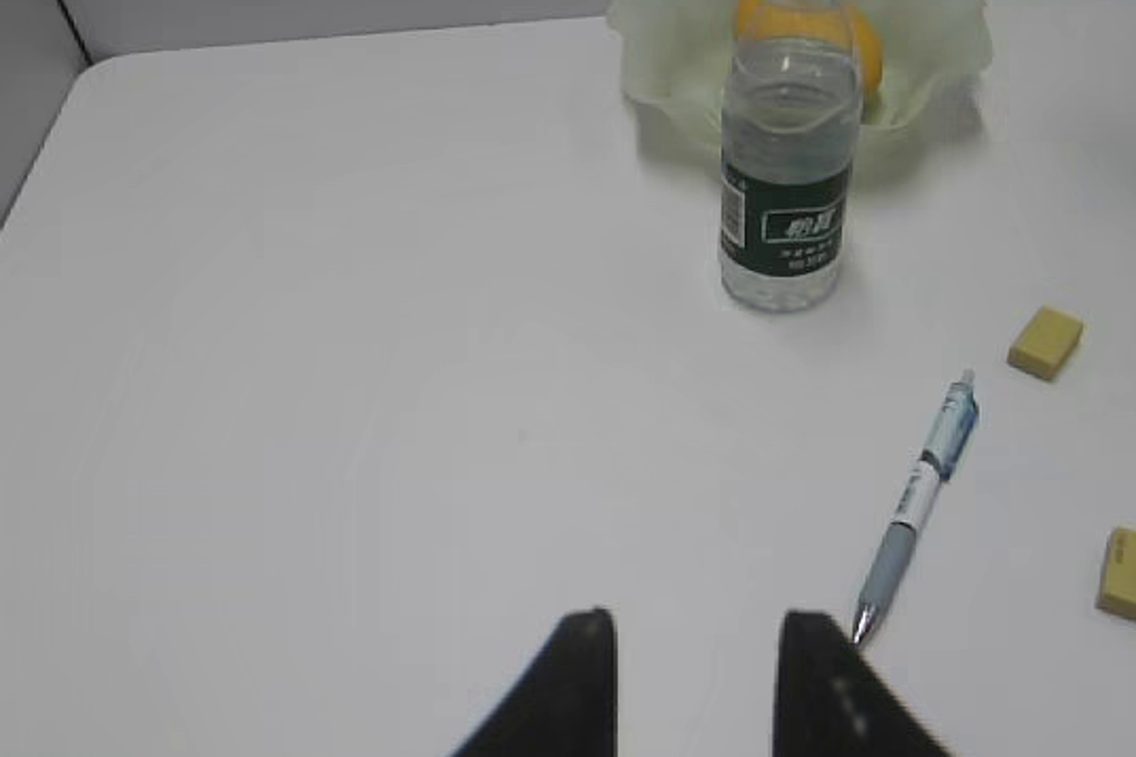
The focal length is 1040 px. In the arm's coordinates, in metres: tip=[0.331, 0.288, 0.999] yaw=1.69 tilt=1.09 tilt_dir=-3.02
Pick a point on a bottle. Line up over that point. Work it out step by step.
Bottle: at (794, 91)
Where the gripper would land: below the image
Gap right in the image ~ 0.044 m
Gap up in the image ~ 0.320 m
Image right, in the arm's axes = (cos(yaw), sin(yaw)) = (cos(1.69), sin(1.69)) = (-0.119, 0.993)
Image up, in the arm's axes = (-sin(yaw), cos(yaw)) = (-0.993, -0.119)
Move = gap right * image right + gap up * image up = 0.044 * (-0.119, 0.993) + 0.320 * (-0.993, -0.119) = (-0.323, 0.006) m
Goal = tip + move = (0.331, 0.288) + (-0.323, 0.006) = (0.008, 0.294) m
Distance to move = sqrt((-0.323)**2 + 0.006**2) = 0.323 m
Lined up to begin with (within 0.02 m)? 0.323 >= 0.02, so no
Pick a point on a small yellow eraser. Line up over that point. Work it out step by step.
Small yellow eraser: at (1132, 588)
Where the gripper would land: below the image
Gap right in the image ~ 0.166 m
Gap up in the image ~ 0.150 m
Image right, in the arm's axes = (cos(yaw), sin(yaw)) = (cos(1.69), sin(1.69)) = (-0.119, 0.993)
Image up, in the arm's axes = (-sin(yaw), cos(yaw)) = (-0.993, -0.119)
Move = gap right * image right + gap up * image up = 0.166 * (-0.119, 0.993) + 0.150 * (-0.993, -0.119) = (-0.169, 0.147) m
Goal = tip + move = (0.331, 0.288) + (-0.169, 0.147) = (0.162, 0.435) m
Distance to move = sqrt((-0.169)**2 + 0.147**2) = 0.224 m
Lined up to begin with (within 0.02 m)? 0.224 >= 0.02, so no
